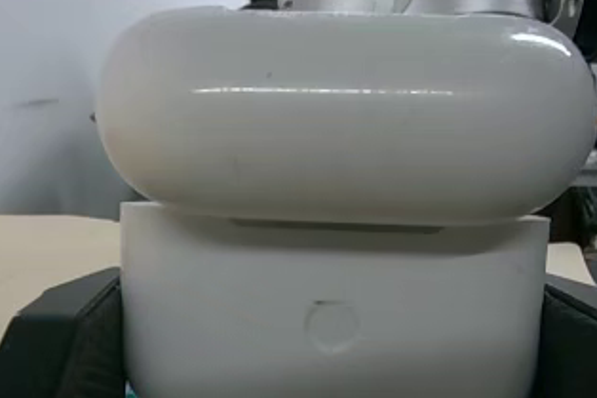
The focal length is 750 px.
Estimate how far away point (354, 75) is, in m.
0.07
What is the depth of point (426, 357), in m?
0.08
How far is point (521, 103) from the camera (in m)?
0.07
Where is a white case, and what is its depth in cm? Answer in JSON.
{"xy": [339, 256], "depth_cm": 8.3}
